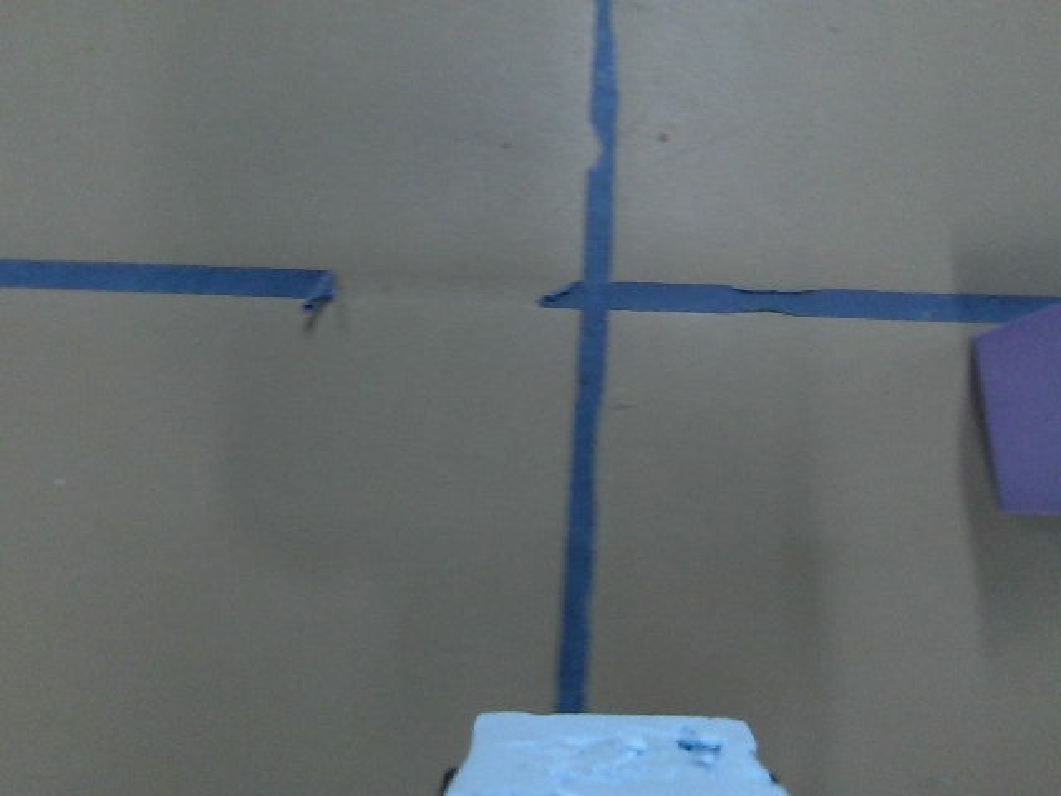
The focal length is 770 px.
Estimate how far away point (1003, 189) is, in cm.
26.6
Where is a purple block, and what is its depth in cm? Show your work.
Location: (1018, 355)
Edge pixels: (1017, 320), (1017, 513)
Size in pixels = 513 - 320 = 193 px
Physical size ≈ 6.1 cm
Distance from the camera = focal length × physical size / size in pixels = 770 × 6.1 / 193 = 24.3 cm
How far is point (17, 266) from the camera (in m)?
0.261
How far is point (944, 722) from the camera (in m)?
0.244
